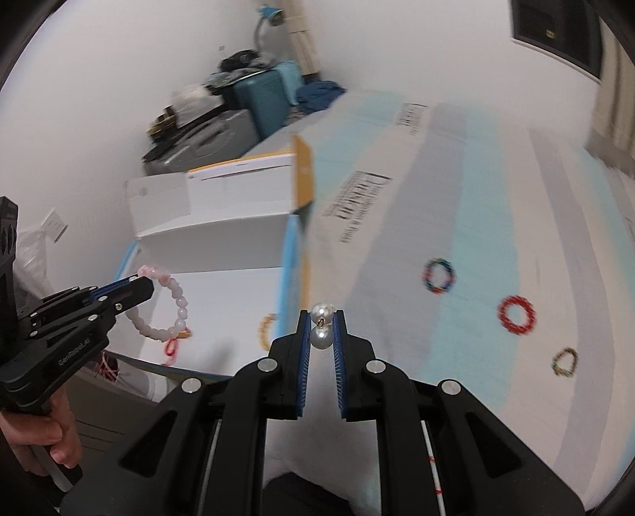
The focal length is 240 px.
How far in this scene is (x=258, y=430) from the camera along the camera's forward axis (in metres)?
0.048

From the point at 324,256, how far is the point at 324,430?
29.0 centimetres

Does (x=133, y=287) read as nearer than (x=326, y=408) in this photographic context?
Yes

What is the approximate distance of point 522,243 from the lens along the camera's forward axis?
39.4 centimetres

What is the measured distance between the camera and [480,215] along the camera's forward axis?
461 mm

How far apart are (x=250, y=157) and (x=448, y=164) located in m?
0.542

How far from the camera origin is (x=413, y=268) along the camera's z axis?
39.9 centimetres

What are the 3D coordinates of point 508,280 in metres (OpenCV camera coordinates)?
(0.332, 0.039, 0.347)

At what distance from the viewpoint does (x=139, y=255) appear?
0.384 meters

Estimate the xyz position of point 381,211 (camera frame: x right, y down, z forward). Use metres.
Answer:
(0.121, -0.101, 0.506)

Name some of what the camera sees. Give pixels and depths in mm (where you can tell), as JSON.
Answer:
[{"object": "pearl earring", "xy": [321, 337], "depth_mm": 116}, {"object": "multicolour bracelet", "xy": [438, 275]}, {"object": "box", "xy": [214, 246], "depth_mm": 403}]

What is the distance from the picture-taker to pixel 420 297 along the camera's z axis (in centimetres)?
36.1

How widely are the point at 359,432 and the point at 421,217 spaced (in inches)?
16.28

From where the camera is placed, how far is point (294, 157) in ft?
1.090

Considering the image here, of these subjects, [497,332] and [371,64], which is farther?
[371,64]

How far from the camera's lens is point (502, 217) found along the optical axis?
0.449 metres

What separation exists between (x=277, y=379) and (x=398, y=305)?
31.6cm

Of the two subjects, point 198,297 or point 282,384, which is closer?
point 282,384
